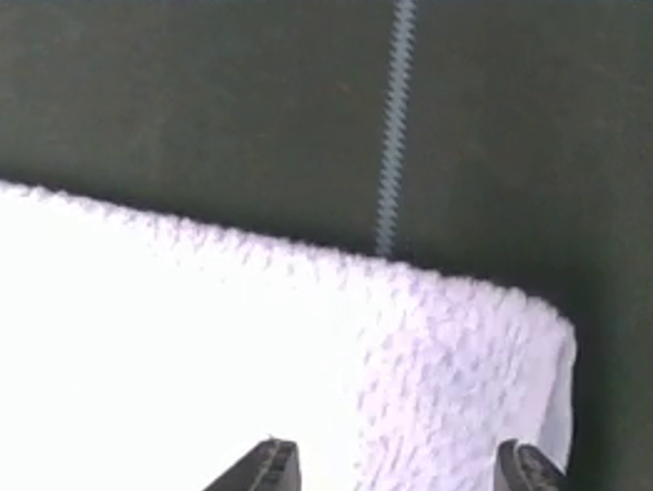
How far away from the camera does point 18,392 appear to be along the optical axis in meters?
0.23

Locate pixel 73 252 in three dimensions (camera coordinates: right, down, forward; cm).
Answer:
(-5.5, 0.2, 22.1)

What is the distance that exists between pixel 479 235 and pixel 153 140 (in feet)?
0.25

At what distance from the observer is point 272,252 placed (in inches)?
7.91

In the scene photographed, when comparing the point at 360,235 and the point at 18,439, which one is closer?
the point at 360,235

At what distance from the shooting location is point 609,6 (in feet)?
0.63

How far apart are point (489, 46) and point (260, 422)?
0.291 ft

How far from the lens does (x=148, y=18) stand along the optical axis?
0.23 meters

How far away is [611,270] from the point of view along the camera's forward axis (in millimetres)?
188

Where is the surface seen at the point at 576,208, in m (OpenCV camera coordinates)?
(0.050, -0.007, 0.192)

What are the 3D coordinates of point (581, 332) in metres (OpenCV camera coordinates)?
(0.051, 0.017, 0.190)

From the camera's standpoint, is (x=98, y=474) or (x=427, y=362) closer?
(x=427, y=362)

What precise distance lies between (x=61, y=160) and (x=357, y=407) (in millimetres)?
97

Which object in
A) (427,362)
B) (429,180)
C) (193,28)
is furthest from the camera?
(193,28)

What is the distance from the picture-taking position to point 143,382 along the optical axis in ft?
0.69

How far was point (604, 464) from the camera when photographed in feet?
0.61

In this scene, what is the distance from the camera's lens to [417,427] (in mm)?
177

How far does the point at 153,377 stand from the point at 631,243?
102 mm

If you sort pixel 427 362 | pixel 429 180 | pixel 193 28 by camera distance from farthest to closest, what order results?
pixel 193 28 > pixel 429 180 > pixel 427 362

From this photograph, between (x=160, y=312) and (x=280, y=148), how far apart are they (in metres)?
0.04

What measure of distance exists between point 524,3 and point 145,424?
11.7 cm

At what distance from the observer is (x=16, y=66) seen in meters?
0.24

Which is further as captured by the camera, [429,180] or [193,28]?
[193,28]
